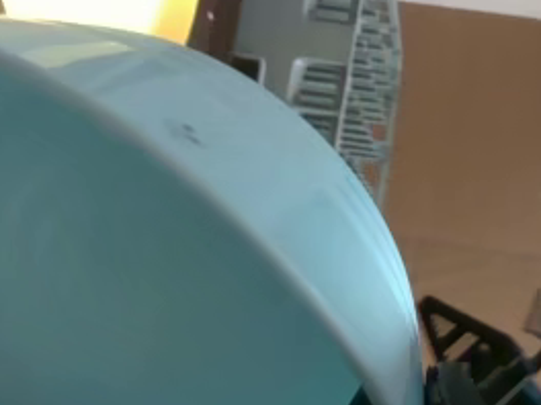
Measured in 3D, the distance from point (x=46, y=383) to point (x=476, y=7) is 111 cm.
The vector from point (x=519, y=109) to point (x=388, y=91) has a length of 29 cm.
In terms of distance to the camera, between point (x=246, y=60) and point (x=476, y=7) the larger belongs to point (x=476, y=7).
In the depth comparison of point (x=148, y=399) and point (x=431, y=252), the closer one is point (x=148, y=399).
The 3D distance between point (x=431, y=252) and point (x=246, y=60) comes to 68 cm.
